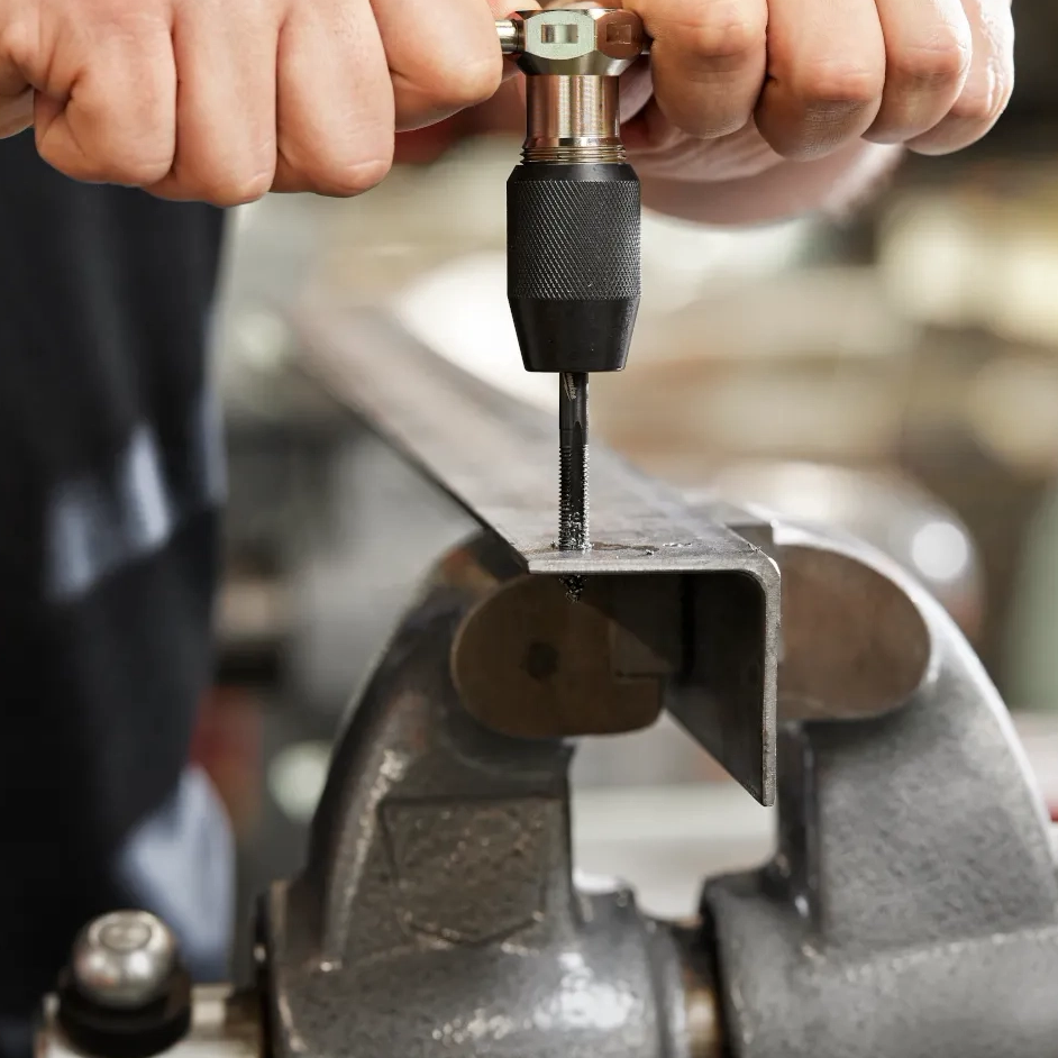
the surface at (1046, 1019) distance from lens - 104.8 cm
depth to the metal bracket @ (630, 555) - 96.1 cm
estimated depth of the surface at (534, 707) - 103.0 cm
